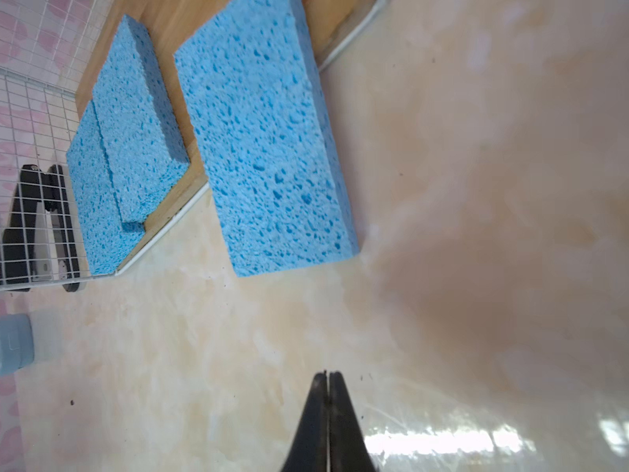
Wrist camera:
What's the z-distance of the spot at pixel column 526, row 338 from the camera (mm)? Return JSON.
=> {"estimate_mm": 90}
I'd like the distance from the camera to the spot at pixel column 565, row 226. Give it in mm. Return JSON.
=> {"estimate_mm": 83}
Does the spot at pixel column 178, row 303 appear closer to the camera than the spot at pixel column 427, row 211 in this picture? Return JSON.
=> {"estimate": false}
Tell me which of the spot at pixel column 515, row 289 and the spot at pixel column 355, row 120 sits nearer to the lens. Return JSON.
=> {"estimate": "spot at pixel column 515, row 289"}
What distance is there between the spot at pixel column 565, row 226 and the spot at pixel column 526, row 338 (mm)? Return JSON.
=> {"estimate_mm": 39}
